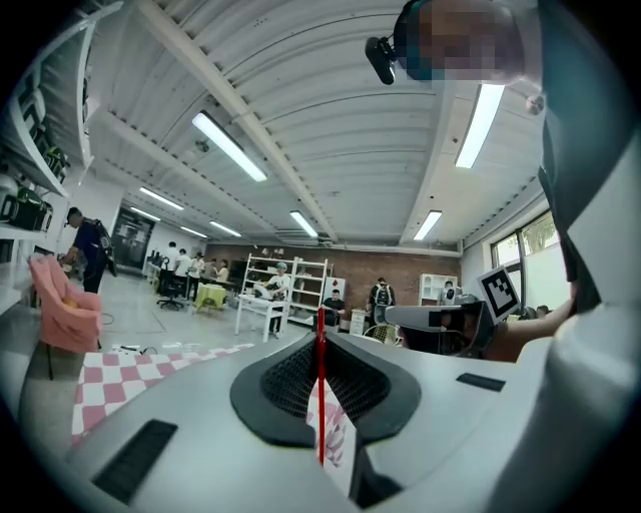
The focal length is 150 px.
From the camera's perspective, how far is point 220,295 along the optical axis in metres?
3.175

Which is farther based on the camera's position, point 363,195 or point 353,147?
point 363,195

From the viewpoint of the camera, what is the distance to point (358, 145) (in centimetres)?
160.8

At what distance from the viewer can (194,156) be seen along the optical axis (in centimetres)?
193.2

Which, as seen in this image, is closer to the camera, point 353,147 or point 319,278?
point 353,147

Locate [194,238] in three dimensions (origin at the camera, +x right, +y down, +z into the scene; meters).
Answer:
(-5.328, -0.793, 5.346)

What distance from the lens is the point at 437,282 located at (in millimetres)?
3515

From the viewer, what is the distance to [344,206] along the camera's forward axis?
311.9cm

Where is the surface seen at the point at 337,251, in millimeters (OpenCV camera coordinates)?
(548, -179, 4854)

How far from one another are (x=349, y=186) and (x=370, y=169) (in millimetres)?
530

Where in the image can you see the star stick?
(322, 401)

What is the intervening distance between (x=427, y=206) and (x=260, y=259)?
16.263ft

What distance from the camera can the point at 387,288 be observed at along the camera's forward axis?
3.120 metres

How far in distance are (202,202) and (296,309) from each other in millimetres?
4388

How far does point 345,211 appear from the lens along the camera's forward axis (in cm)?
330.6

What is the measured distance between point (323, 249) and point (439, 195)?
3.601 metres

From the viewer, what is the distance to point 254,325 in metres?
3.364

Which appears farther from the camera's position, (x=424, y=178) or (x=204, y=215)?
(x=204, y=215)
